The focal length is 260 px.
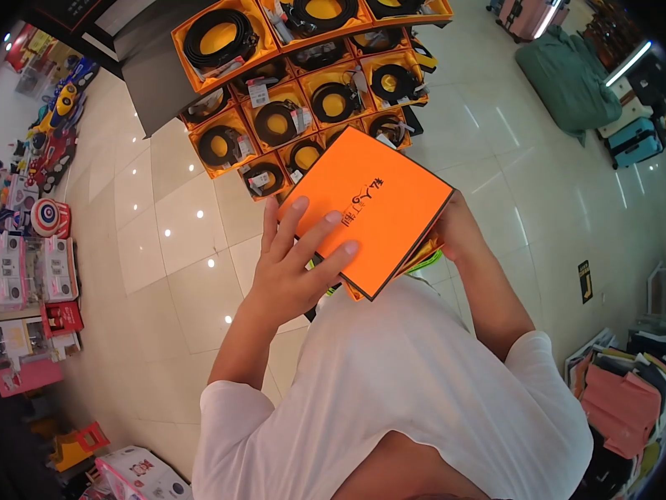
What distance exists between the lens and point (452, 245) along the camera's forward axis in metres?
0.303

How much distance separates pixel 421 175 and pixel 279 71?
1.593ft

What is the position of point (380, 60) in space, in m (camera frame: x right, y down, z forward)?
(0.125, -0.486, 0.511)

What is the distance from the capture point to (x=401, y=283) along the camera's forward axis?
397 millimetres

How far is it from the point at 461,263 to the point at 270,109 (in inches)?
21.62

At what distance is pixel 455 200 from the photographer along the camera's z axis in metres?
0.300

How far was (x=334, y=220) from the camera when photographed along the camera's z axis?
9.99 inches

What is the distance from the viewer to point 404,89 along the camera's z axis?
565 millimetres

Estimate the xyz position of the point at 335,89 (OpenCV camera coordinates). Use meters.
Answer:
(0.008, -0.402, 0.549)

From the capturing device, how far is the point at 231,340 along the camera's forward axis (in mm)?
319

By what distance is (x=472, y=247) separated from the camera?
0.947 ft

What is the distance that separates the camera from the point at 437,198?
0.248 m

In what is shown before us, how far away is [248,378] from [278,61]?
2.199ft

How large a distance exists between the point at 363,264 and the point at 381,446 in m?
0.175

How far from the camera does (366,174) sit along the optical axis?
0.267 meters

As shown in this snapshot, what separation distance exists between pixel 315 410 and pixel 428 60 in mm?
1191

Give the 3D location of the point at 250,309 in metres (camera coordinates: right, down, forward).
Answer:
(-0.102, 0.073, 0.298)
